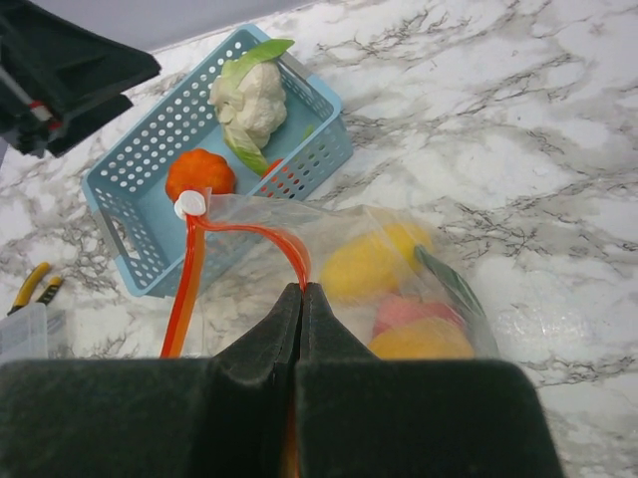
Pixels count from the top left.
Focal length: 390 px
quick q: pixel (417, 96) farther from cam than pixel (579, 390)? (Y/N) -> Y
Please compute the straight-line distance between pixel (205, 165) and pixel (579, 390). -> They're about 17.1 inches apart.
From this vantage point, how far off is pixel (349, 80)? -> Around 19.7 inches.
